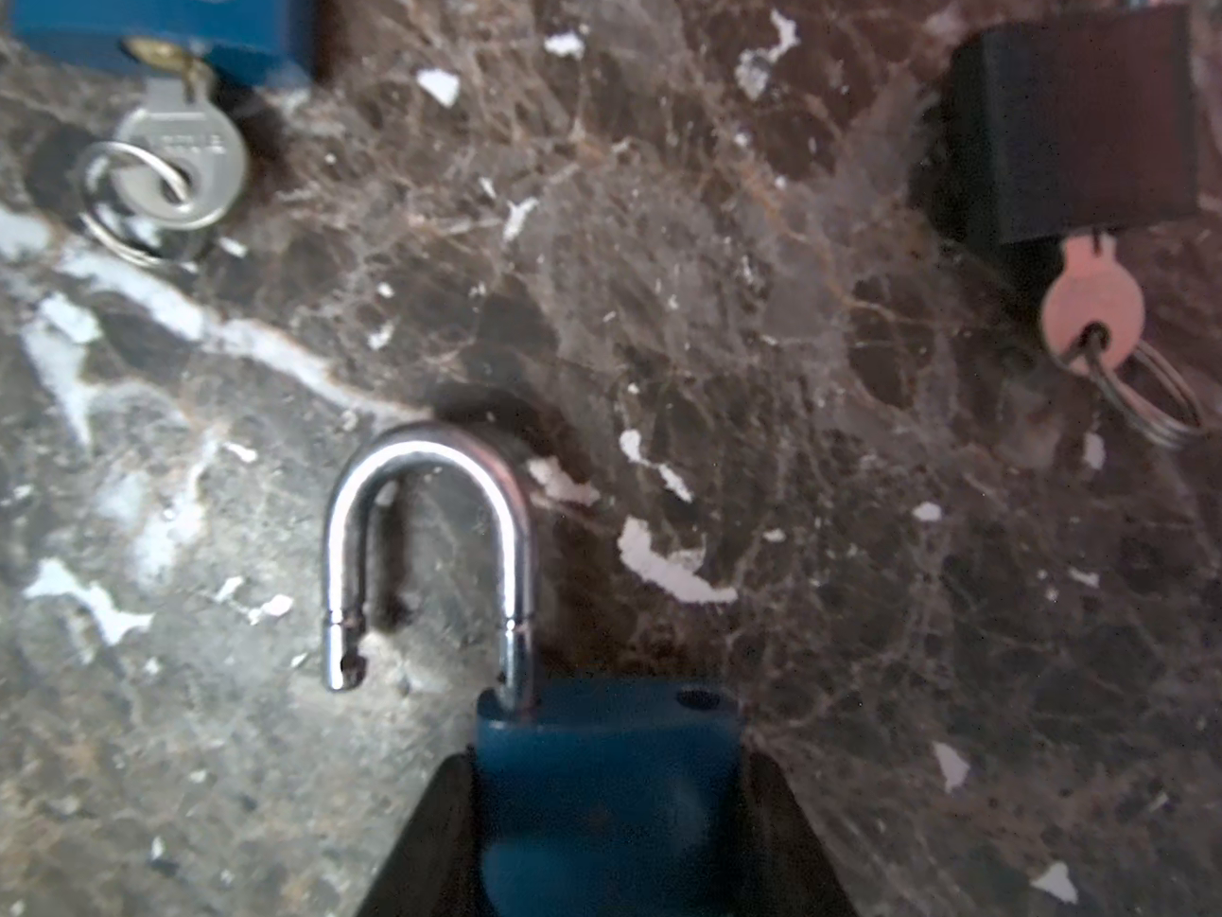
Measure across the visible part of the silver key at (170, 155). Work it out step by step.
Real size ≈ 1.9 cm
Edge pixels: (112, 184), (234, 125)
Size in pixels = √((234 − 112)² + (184 − 125)²) = 136 px
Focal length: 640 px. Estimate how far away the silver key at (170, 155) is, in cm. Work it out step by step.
Depth = focal length × real size / size in pixels = 640 × 1.9 / 136 = 8.9 cm
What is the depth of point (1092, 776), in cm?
10.9
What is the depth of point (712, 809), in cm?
8.6
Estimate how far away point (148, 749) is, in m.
0.10
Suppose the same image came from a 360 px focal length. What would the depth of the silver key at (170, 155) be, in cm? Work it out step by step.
Depth = focal length × real size / size in pixels = 360 × 1.9 / 136 = 5.0 cm
